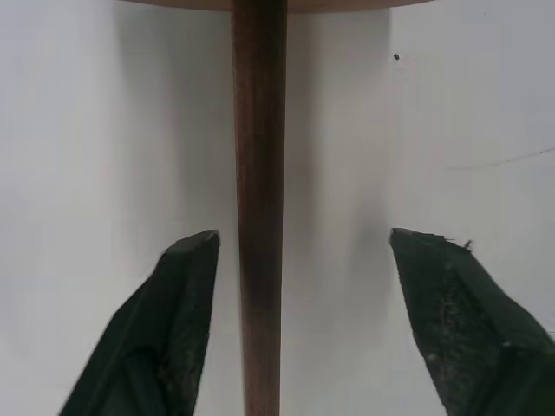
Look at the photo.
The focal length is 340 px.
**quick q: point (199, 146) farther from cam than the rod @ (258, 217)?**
yes

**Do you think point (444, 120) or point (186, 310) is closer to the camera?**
That's point (186, 310).

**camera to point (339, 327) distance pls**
Roughly 12.9 cm.

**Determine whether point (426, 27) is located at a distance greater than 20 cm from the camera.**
no

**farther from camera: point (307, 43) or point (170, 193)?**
Point (170, 193) is the more distant one.

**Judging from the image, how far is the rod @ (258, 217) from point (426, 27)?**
~8.2 cm

